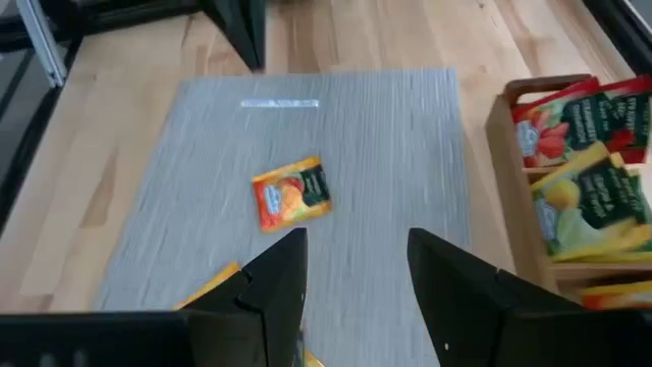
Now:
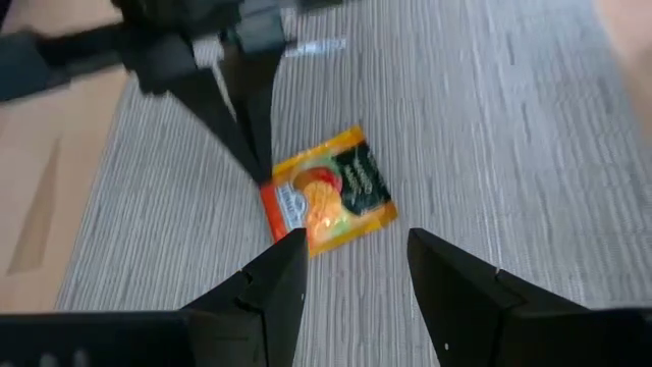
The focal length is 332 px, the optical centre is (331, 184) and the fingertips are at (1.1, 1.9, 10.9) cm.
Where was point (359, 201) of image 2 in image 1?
[312, 199]
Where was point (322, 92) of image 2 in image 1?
[299, 131]
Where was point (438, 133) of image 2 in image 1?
[363, 164]
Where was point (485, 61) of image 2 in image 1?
[396, 127]
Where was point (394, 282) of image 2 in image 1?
[328, 246]
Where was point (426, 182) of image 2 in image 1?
[351, 191]
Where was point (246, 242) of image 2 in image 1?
[242, 217]
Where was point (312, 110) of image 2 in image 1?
[291, 142]
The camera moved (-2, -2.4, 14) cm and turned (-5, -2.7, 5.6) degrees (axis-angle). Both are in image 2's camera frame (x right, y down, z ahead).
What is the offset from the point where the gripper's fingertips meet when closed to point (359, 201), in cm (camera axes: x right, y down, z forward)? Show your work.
Same point in image 1: (312, 199)
Lens distortion: small
With the camera's turn undone = (312, 199) rotated by (5, 2.7, -5.6) degrees = (328, 171)
Parallax in x = 328 - 359 = -31 px
Pixels from centre = 328 - 331 = -3 px
Depth = (focal length · move right - pixels from centre · move ahead) / parallax = (332 · (-2) - (-3) · 14) / (-31) = (-664 - (-42)) / (-31) = -622 / (-31) = 20.1 cm
Right of the camera = (x - centre x) · depth / focal length = (359 - 331) · 20.1 / 332 = 1.7 cm
Down from the camera = (y - centre y) · depth / focal length = (201 - 184) · 20.1 / 332 = 1.0 cm
Offset = (right, down, depth) - fingertips = (1.7, 1.0, 20.1) - (1.1, 1.9, 10.9) = (0.6, -0.9, 9.2) cm
Between the fingers? no
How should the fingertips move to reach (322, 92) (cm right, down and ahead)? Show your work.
Same point in image 1: (299, 131)
Lens distortion: small
With the camera's turn undone = (299, 131) rotated by (5, 2.7, -5.6) degrees = (308, 104)
Parallax in x = 308 - 322 = -14 px
Pixels from centre = 308 - 331 = -23 px
Depth = (focal length · move right - pixels from centre · move ahead) / parallax = (332 · (-2) - (-23) · 14) / (-14) = (-664 - (-322)) / (-14) = -342 / (-14) = 24.4 cm
Right of the camera = (x - centre x) · depth / focal length = (322 - 331) · 24.4 / 332 = -0.7 cm
Down from the camera = (y - centre y) · depth / focal length = (92 - 184) · 24.4 / 332 = -6.8 cm
Offset = (right, down, depth) - fingertips = (-0.7, -6.8, 24.4) - (1.1, 1.9, 10.9) = (-1.8, -8.7, 13.5) cm
Between the fingers? no
